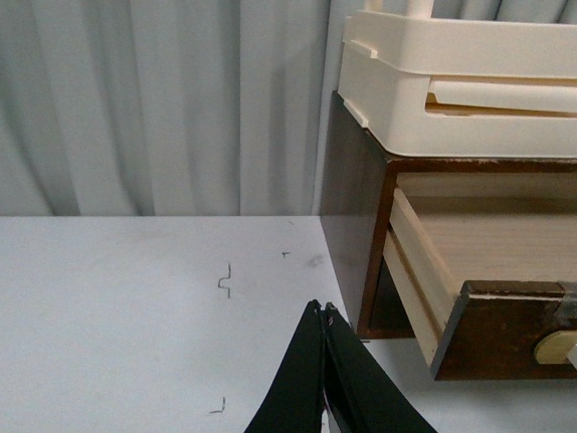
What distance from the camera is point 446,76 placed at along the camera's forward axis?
317 mm

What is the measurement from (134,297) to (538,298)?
17.19 inches

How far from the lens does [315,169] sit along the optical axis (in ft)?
2.100

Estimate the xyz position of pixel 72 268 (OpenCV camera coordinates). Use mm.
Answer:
(-299, 72, 544)

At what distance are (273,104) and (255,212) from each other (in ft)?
0.596

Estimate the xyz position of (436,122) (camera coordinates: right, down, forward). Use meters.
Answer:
(0.120, -0.077, 0.329)

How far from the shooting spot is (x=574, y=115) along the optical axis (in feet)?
1.114

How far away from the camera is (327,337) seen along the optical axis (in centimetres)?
8.3

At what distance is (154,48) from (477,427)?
1.845 feet

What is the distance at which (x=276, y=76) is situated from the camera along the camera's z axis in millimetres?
560

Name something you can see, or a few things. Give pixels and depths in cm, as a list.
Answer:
- grey curtain [157,85]: 54.7 cm

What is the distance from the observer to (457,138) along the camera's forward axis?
1.106 feet

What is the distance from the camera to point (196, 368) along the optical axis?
0.407 m

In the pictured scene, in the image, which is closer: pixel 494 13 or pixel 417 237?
pixel 417 237

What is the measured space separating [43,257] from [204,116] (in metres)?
0.309

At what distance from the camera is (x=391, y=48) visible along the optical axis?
0.334 meters

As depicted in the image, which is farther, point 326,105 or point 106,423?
point 326,105

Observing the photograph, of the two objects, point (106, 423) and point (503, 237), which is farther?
point (503, 237)
